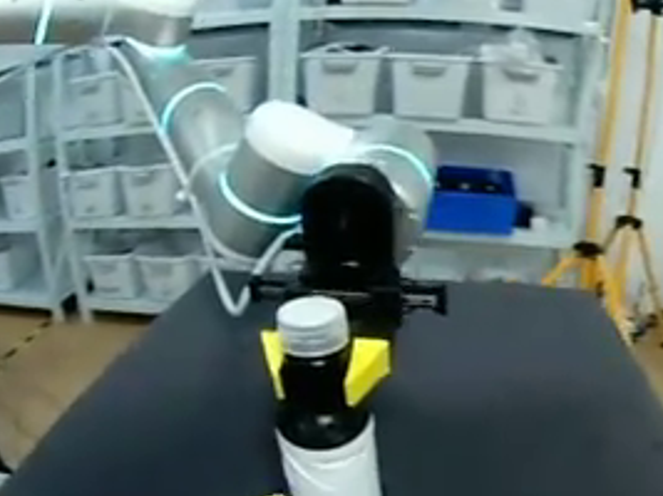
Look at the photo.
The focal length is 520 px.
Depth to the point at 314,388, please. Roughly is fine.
11 in
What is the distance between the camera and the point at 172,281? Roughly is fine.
86 in
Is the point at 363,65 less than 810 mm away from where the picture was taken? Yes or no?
no
